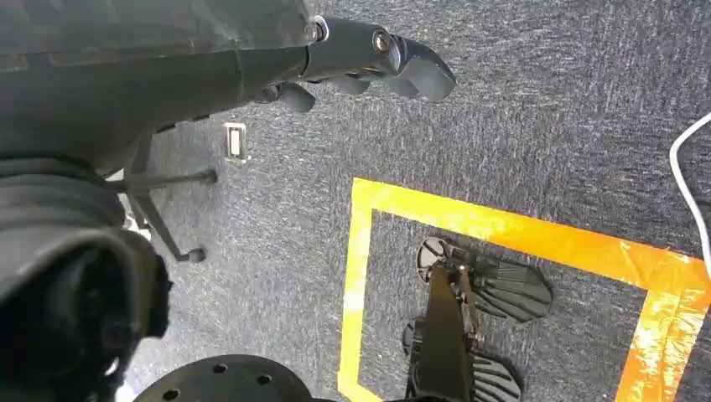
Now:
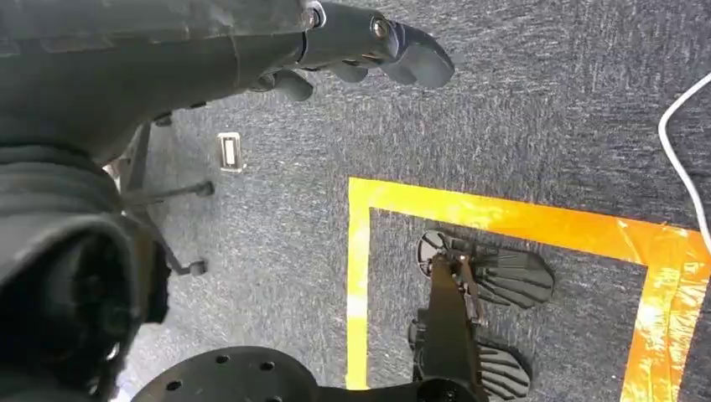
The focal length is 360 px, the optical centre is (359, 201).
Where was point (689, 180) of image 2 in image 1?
[696, 208]
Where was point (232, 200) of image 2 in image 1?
[235, 191]
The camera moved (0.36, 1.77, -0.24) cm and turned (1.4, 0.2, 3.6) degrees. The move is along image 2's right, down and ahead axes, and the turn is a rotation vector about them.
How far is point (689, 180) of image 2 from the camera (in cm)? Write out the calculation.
Same point in image 1: (696, 208)
Lens distortion: small
Corrected for the turn = (696, 208) rotated by (-1.4, -0.2, -3.6) degrees = (694, 196)
Parallax in y = 196 - 180 = 16 px
Pixels from centre = 196 - 201 = -5 px
Depth = (focal length · move down - pixels from centre · move ahead) / parallax = (360 · 1.77 - (-5) · (-0.24)) / 16 = (637.2 - 1.2) / 16 = 636 / 16 = 39.8 cm
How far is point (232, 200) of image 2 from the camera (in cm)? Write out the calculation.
Same point in image 1: (235, 191)
Lens distortion: small
Corrected for the turn = (235, 191) rotated by (-1.4, -0.2, -3.6) degrees = (234, 208)
Parallax in y = 208 - 200 = 8 px, too small to triangulate
Estimated depth ≈ 84.4 cm
